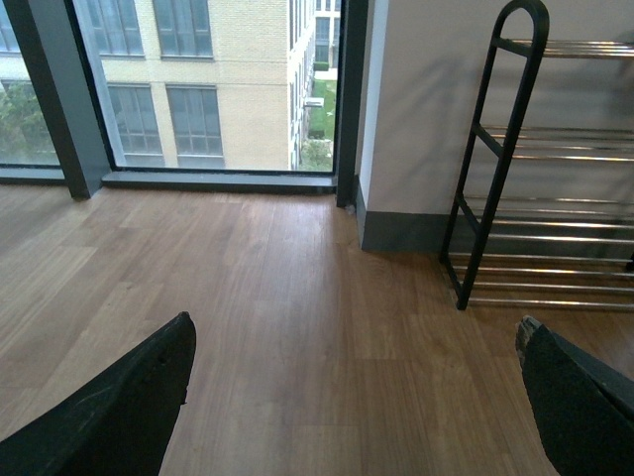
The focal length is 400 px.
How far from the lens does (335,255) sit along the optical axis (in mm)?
1031

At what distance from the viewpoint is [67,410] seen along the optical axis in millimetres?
66

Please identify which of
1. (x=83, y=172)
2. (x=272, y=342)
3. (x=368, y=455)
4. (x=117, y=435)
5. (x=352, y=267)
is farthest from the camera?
(x=83, y=172)

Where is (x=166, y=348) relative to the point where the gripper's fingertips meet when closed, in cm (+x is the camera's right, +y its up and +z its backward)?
(-4.1, -0.1, 1.7)

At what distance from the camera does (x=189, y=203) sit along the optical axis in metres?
1.285

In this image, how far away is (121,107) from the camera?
50.99 inches

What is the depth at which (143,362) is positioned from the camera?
0.078 m

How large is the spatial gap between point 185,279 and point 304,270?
28.4cm

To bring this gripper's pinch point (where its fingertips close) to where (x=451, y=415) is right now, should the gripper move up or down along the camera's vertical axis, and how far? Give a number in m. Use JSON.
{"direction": "down", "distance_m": 0.259}

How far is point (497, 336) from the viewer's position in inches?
31.10

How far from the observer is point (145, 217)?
3.941ft

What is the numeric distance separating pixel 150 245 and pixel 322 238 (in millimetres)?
469

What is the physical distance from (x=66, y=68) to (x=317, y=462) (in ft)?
4.079

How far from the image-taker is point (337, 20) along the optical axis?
1113 millimetres

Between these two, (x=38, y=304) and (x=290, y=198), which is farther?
(x=290, y=198)

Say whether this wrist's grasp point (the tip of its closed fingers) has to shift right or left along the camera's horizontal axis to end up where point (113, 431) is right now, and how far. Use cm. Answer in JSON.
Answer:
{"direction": "left", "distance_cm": 4.3}

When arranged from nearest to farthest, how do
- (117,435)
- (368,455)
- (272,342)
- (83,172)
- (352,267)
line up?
(117,435)
(368,455)
(272,342)
(352,267)
(83,172)

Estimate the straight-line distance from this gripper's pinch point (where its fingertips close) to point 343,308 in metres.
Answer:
0.762

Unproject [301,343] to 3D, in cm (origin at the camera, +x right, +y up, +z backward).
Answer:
(-2.9, -19.4, -76.8)

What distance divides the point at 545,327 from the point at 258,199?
126.1cm

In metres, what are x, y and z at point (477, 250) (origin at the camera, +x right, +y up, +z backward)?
(0.296, -0.013, -0.725)

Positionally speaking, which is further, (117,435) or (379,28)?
(379,28)

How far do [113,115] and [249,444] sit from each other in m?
1.172

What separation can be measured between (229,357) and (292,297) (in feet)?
0.680

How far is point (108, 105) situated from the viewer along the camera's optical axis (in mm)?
1285

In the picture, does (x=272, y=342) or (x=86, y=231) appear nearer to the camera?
(x=272, y=342)

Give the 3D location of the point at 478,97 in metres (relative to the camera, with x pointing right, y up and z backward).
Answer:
(0.315, 0.283, -0.763)
